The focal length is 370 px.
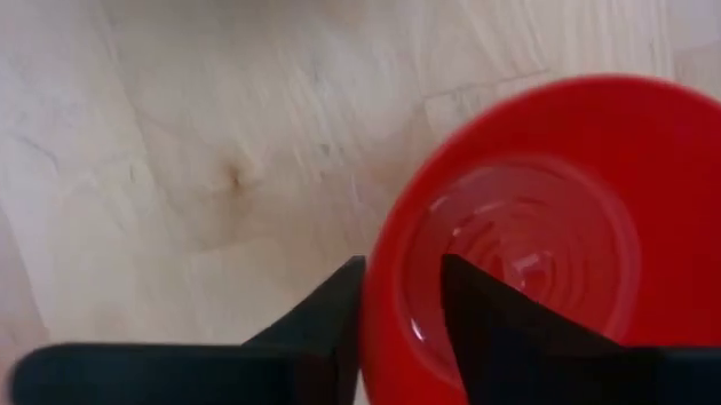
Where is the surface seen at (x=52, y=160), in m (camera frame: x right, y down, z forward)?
(-0.101, -0.014, 0.121)

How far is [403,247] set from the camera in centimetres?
11.6

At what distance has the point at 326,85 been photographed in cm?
12.5

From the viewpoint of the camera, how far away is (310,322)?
2.57 inches

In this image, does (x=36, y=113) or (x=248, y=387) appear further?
(x=36, y=113)

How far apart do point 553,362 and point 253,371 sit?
4.2cm

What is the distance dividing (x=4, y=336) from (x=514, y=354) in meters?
0.160

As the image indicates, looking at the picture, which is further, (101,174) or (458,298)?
(101,174)

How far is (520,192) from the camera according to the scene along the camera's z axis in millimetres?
119

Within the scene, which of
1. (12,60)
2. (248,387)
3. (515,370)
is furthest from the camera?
(12,60)

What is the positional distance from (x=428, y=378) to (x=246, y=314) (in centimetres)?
6.5

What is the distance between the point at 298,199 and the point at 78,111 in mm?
76

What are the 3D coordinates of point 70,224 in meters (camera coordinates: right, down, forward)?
(-0.097, 0.007, 0.123)

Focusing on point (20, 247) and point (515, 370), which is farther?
point (20, 247)

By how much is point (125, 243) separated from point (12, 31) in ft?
0.243

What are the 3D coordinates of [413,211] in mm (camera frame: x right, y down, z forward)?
(17, 3, 117)

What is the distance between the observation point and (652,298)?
0.386 feet

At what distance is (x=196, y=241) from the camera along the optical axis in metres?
0.126

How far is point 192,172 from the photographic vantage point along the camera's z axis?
12.4 cm

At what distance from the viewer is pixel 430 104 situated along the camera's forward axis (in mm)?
128

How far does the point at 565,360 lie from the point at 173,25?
13.8cm

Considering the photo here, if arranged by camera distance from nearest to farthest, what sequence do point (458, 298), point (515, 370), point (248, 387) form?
point (248, 387) < point (515, 370) < point (458, 298)

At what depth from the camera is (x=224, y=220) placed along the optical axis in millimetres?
126
